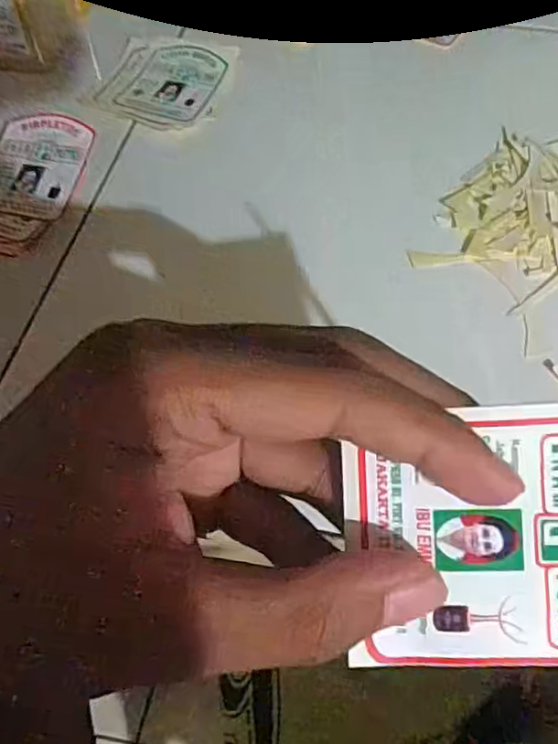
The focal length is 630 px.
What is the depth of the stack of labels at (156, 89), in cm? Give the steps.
Endpoints: (101, 84), (226, 83)
Actual span ≈ 8.0 cm
Span in the image = √((226 − 101)² + (84 − 83)²) = 125 px
Distance from the camera = focal length × actual span / span in the image = 630 × 8.0 / 125 = 40.3 cm
